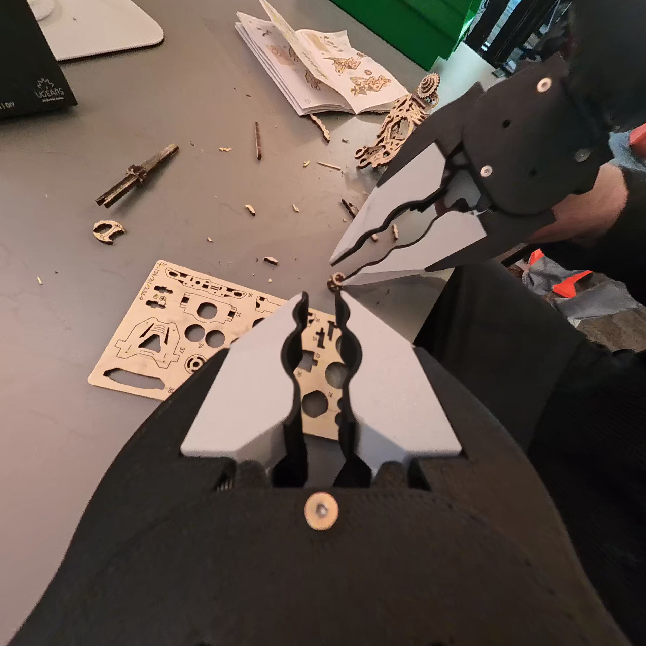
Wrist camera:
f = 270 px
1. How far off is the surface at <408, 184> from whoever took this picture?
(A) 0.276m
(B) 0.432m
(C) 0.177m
(C) 0.177m
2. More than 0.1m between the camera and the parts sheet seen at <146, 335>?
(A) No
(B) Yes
(B) Yes
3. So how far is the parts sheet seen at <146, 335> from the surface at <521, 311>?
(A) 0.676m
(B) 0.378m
(B) 0.378m
